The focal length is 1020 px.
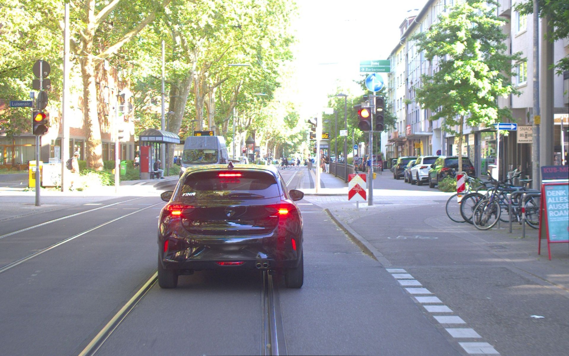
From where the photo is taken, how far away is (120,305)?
419 inches

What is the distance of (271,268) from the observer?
11343 millimetres

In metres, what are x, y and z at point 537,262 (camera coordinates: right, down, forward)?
(3.76, 1.29, 15.02)

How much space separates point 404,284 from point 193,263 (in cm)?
285

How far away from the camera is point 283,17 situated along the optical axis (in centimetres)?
7394

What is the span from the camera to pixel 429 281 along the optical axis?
503 inches

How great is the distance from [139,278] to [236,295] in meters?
2.06

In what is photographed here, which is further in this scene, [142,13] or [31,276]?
[142,13]

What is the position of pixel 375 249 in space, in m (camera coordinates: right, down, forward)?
(1.52, 1.23, 16.64)

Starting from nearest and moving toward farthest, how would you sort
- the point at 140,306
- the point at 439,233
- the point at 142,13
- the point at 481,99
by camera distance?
the point at 140,306 → the point at 439,233 → the point at 481,99 → the point at 142,13

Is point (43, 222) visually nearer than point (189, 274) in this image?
No

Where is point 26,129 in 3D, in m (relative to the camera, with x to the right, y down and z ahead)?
(-17.70, -3.07, 70.15)

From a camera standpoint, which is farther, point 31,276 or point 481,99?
point 481,99

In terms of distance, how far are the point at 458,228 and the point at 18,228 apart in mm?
9420

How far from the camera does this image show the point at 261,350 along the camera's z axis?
823cm

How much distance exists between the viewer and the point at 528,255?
15765 mm

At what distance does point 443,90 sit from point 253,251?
122 feet

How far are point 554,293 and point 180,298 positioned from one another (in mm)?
4313

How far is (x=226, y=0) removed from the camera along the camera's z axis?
4778 centimetres

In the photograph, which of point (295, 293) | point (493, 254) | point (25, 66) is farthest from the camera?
point (25, 66)

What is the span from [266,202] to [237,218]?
0.37 meters

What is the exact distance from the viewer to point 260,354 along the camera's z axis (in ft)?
26.4

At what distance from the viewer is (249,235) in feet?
36.3
